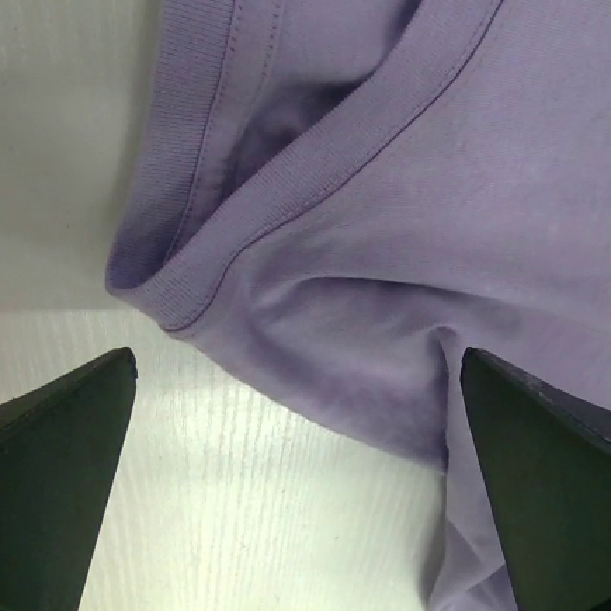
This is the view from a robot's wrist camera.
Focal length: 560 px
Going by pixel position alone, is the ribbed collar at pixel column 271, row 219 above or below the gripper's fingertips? Above
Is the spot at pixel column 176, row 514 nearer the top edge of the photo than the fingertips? Nope
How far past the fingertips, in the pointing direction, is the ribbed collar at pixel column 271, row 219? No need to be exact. 0.03 meters
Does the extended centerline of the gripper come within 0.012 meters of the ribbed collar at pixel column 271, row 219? Nope
